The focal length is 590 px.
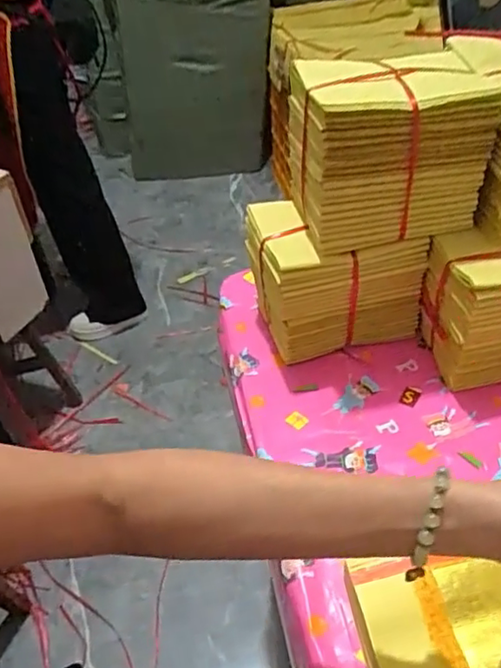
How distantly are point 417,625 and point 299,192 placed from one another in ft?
1.41

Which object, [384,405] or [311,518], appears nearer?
[311,518]

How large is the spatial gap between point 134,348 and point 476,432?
4.540 feet

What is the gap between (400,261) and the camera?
60.9 centimetres

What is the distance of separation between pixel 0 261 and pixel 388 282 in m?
1.03

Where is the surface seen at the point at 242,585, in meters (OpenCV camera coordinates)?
(-0.018, 0.544, 1.219)

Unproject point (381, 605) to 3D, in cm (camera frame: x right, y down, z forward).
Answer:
(9.9, 20.6, 41.6)

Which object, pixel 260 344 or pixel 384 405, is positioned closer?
pixel 384 405

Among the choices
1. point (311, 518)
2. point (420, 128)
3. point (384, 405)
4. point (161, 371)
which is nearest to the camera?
point (311, 518)

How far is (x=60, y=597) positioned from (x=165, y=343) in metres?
0.80

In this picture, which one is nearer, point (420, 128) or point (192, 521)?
point (192, 521)

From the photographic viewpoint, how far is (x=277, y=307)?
62.9 centimetres

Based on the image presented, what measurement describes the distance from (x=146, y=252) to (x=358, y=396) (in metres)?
1.67

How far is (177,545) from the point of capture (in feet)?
1.16

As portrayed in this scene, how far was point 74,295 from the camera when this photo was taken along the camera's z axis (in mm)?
1862

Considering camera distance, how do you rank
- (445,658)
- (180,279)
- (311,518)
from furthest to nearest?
(180,279) > (445,658) > (311,518)

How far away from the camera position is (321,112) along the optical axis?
0.52 metres

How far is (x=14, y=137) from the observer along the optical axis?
64.87 inches

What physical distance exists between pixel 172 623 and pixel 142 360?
0.80 meters

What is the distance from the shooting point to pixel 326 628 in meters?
0.44

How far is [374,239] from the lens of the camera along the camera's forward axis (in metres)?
0.58

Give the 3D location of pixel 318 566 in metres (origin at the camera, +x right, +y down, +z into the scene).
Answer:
(0.058, 0.200, 0.481)

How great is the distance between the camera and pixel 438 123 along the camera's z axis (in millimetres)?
517
